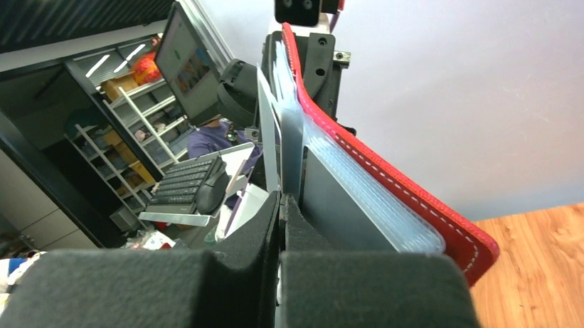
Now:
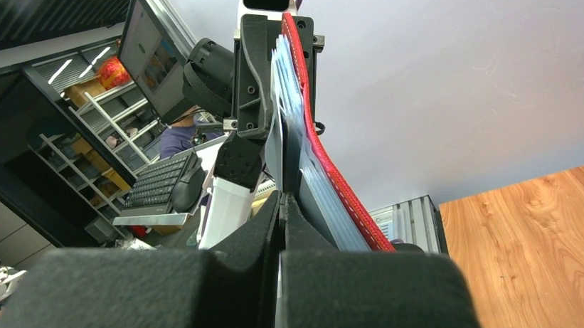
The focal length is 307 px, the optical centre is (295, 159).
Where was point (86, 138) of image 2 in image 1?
[117, 130]
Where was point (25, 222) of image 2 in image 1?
[57, 206]
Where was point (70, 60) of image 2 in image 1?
[108, 56]
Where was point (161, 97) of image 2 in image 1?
[192, 101]
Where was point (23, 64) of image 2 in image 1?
[65, 58]
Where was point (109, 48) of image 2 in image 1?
[144, 45]
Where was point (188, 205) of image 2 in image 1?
[211, 208]
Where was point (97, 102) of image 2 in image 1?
[130, 97]
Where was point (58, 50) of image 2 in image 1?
[98, 46]
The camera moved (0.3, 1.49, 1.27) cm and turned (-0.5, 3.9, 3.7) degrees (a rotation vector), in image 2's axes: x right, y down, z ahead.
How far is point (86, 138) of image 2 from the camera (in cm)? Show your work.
In image 1: (117, 130)
Lens distortion: small
Corrected for the turn = (117, 130) rotated by (0.5, -3.9, -3.7) degrees = (86, 139)
Parallax in y = 139 − 138 = 1 px, too small to triangulate
Depth by eye ≈ 371.0 cm
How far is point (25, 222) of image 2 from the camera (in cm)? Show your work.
In image 1: (57, 206)
Lens distortion: small
Corrected for the turn = (57, 206) rotated by (0.5, -3.9, -3.7) degrees = (26, 223)
Parallax in x = 26 − 25 = 1 px, too small to triangulate
Depth by eye ≈ 310.9 cm
